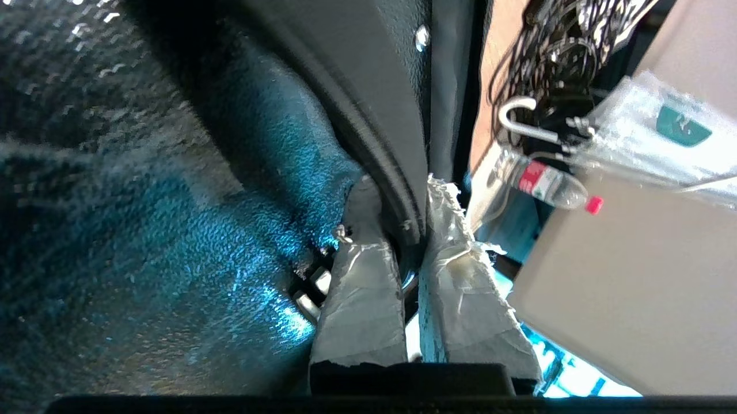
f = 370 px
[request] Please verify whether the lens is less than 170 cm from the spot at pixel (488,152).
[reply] yes
